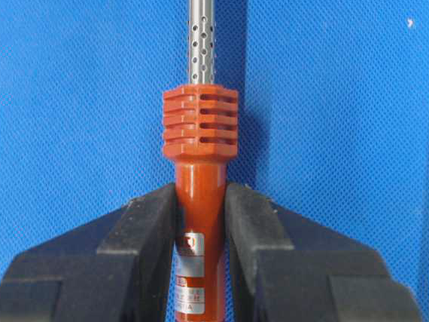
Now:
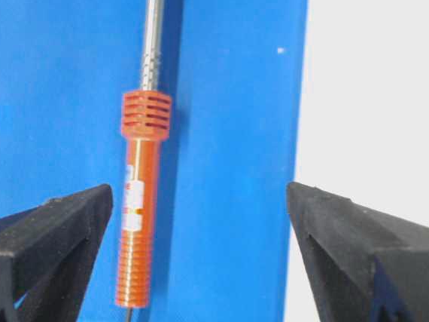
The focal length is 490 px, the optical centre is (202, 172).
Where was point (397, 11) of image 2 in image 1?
out of view
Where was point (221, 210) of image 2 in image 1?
hidden
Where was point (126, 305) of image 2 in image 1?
out of view
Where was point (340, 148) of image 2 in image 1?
out of view
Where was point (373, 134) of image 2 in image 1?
out of view
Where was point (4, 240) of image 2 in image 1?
on the gripper
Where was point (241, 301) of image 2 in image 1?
out of view
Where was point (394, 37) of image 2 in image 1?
out of view
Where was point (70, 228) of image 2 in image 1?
on the gripper
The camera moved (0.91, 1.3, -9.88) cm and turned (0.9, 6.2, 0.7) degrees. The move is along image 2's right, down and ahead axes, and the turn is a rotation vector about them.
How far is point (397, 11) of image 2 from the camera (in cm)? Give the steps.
Match in image 1: out of view, so can't triangulate
Estimated depth ≈ 27.7 cm
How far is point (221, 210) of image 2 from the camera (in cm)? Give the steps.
Match in image 1: hidden, so can't triangulate
Estimated depth ≈ 26.5 cm
